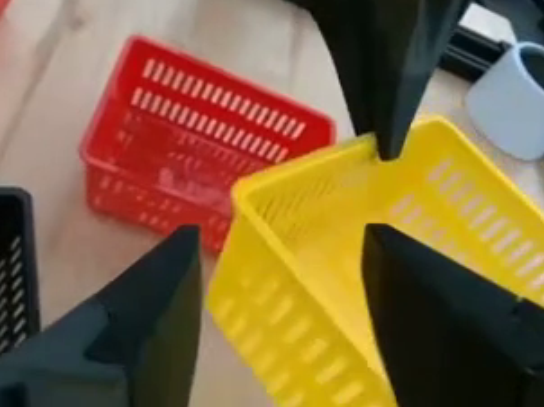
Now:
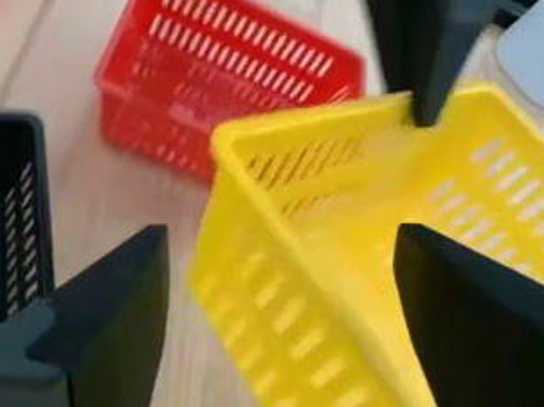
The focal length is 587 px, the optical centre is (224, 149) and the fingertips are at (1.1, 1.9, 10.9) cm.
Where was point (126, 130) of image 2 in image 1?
[111, 199]
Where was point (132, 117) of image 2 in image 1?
[116, 187]
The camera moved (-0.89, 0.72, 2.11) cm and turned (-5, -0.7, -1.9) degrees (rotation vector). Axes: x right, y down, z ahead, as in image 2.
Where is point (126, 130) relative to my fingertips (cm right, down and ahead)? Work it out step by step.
Same point in image 1: (111, 199)
Lens distortion: small
With the camera's turn undone = (111, 199) rotated by (5, 0.7, 1.9) degrees = (118, 144)
Parallax in y = 144 - 130 = 14 px
Pixels from centre = 144 - 149 = -5 px
Depth = (focal length * move down - pixels from centre * move ahead) / parallax = (587 * 0.72 - (-5) * 2.11) / 14 = (422.64 - (-10.55)) / 14 = 433.19 / 14 = 30.9 cm
Right of the camera = (x - centre x) * depth / focal length = (126 - 224) * 30.9 / 587 = -5.2 cm
Down from the camera = (y - centre y) * depth / focal length = (130 - 149) * 30.9 / 587 = -1.0 cm
From the fingertips = (right, down, depth) - fingertips = (-5.2, -1.0, 30.9) - (1.1, 1.9, 10.9) = (-6.3, -2.9, 20.0) cm
Between the fingers? no
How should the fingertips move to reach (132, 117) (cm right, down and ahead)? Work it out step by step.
Same point in image 1: (116, 187)
Lens distortion: small
With the camera's turn undone = (116, 187) rotated by (5, 0.7, 1.9) degrees = (123, 132)
Parallax in y = 132 - 117 = 15 px
Pixels from centre = 132 - 149 = -17 px
Depth = (focal length * move down - pixels from centre * move ahead) / parallax = (587 * 0.72 - (-17) * 2.11) / 15 = (422.64 - (-35.87)) / 15 = 458.51 / 15 = 30.6 cm
Right of the camera = (x - centre x) * depth / focal length = (132 - 224) * 30.6 / 587 = -4.8 cm
Down from the camera = (y - centre y) * depth / focal length = (117 - 149) * 30.6 / 587 = -1.7 cm
From the fingertips = (right, down, depth) - fingertips = (-4.8, -1.7, 30.6) - (1.1, 1.9, 10.9) = (-5.9, -3.6, 19.7) cm
Between the fingers? no
